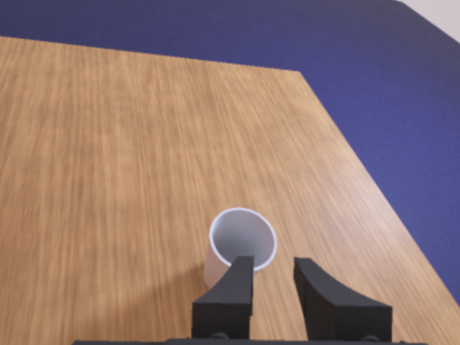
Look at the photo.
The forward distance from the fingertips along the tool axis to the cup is 25.7 cm.
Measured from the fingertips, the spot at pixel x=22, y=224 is 36.2 cm away.
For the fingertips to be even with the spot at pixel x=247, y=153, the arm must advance 43.3 cm.
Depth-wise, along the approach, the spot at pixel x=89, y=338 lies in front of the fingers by 16.9 cm.
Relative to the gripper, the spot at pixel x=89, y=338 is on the left.
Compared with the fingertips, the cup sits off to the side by 3.1 cm left.
